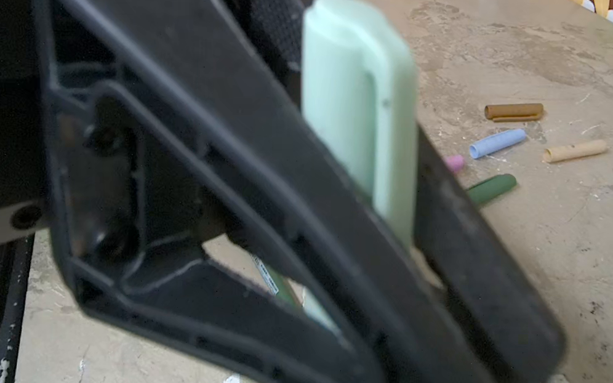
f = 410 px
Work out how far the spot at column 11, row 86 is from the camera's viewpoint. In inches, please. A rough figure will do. The spot at column 11, row 86 sits about 3 in away.
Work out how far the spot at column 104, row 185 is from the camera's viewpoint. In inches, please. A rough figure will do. The spot at column 104, row 185 sits about 3 in away.
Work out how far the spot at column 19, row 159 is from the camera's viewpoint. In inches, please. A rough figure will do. The spot at column 19, row 159 sits about 3 in away.
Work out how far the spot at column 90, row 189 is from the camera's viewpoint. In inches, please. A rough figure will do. The spot at column 90, row 189 sits about 3 in away.
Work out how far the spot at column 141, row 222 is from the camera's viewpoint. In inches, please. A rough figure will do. The spot at column 141, row 222 sits about 3 in away.
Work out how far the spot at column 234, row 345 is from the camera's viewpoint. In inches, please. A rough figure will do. The spot at column 234, row 345 sits about 3 in away.
